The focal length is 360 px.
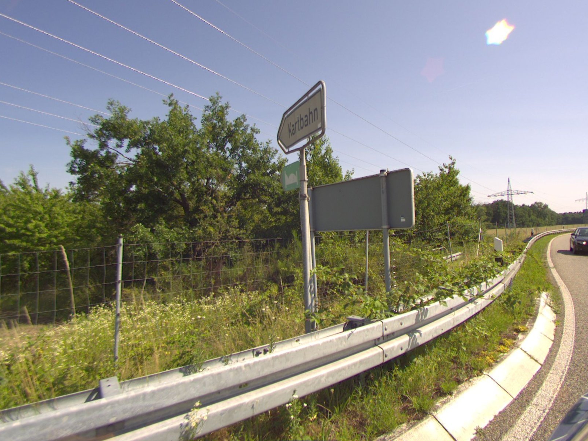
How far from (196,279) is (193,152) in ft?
15.4

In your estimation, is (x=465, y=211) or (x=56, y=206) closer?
(x=56, y=206)

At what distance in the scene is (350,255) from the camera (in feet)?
31.6

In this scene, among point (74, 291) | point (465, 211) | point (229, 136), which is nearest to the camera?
point (74, 291)

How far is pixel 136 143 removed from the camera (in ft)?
40.8

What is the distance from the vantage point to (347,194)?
5.72m

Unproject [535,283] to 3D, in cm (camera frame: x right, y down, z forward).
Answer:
(566, 142, 845)

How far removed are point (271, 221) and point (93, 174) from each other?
279 inches

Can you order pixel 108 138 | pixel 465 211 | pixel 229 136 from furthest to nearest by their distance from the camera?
pixel 465 211
pixel 229 136
pixel 108 138

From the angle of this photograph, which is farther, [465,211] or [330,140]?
[465,211]

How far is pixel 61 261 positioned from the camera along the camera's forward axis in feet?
55.9

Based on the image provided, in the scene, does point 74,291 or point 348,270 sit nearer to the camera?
point 348,270

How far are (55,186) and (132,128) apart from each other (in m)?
9.48

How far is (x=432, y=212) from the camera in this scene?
2425 centimetres

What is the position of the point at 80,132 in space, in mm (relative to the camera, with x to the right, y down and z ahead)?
(-7602, -3018, 13132)

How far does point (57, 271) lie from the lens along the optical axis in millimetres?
17369

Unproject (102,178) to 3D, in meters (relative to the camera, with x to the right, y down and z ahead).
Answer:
(-6.77, -1.43, 13.01)

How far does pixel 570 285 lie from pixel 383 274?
4447 millimetres

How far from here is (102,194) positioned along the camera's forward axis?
39.0 ft

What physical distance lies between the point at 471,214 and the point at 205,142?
63.8ft

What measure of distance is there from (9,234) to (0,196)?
2199mm

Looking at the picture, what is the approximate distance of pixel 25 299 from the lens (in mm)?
15741

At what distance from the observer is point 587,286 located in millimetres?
8327
